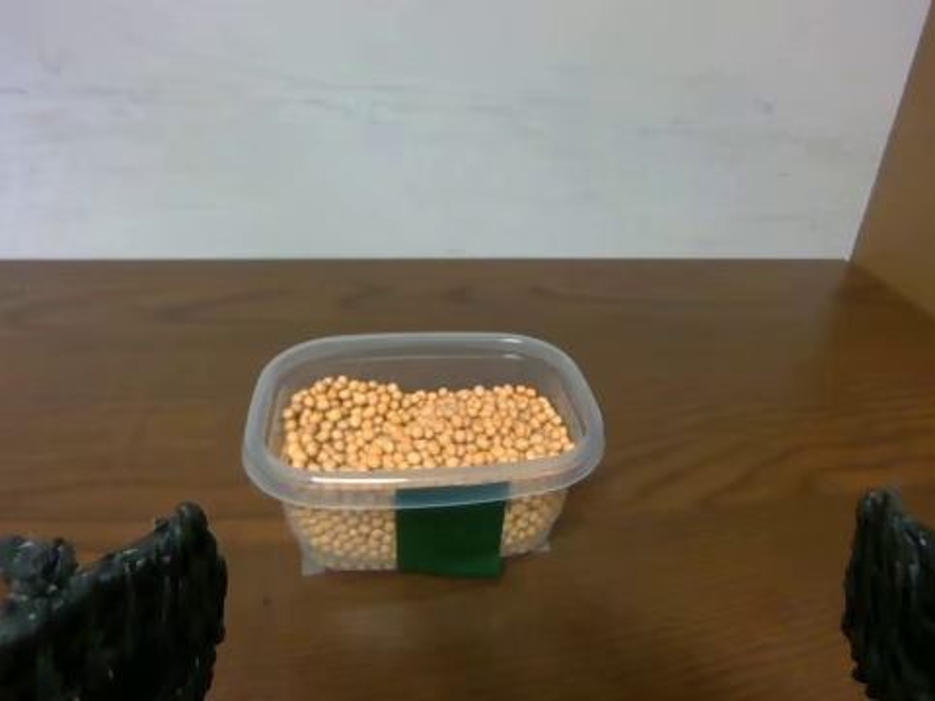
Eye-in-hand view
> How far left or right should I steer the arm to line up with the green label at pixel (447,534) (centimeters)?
Left by 3.3 cm.
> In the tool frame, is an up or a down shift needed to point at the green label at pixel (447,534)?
Down.
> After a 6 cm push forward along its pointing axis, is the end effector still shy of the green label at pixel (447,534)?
Yes.
